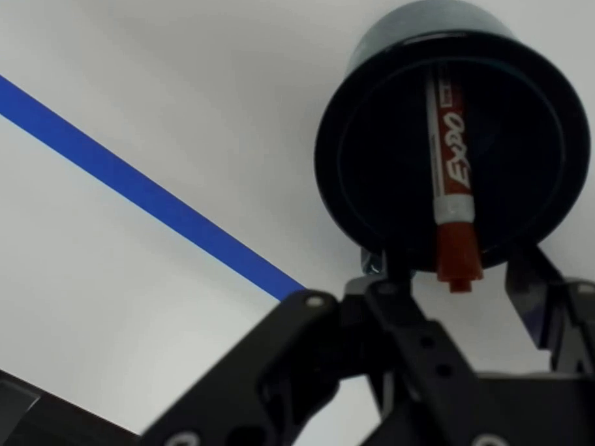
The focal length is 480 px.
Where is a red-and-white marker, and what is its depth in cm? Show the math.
Location: (458, 252)
Edges: (432, 179), (470, 175)
Size in pixels = √((470 − 432)² + (179 − 175)²) = 38 px
True size ≈ 1.5 cm
Depth = focal length × true size ÷ size in pixels = 480 × 1.5 ÷ 38 = 18.9 cm
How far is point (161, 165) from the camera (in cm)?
29.1
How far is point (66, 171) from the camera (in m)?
0.296
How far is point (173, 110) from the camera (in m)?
0.271
